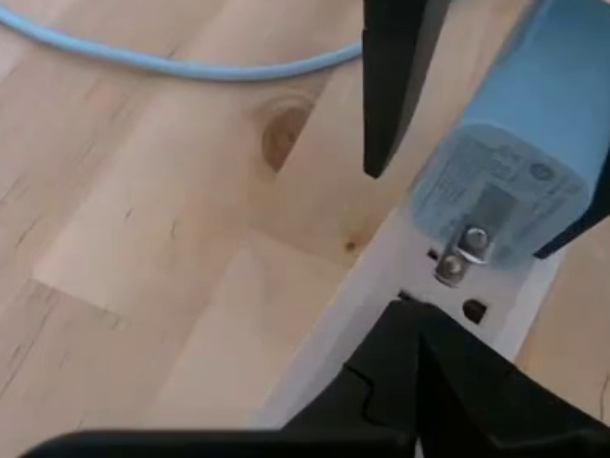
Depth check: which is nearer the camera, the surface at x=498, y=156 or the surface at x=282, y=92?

The surface at x=498, y=156, it seems.

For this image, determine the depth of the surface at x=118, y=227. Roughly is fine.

14 cm from the camera.

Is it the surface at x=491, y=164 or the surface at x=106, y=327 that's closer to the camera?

Going with the surface at x=491, y=164.

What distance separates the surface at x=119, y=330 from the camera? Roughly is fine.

13 cm, roughly.

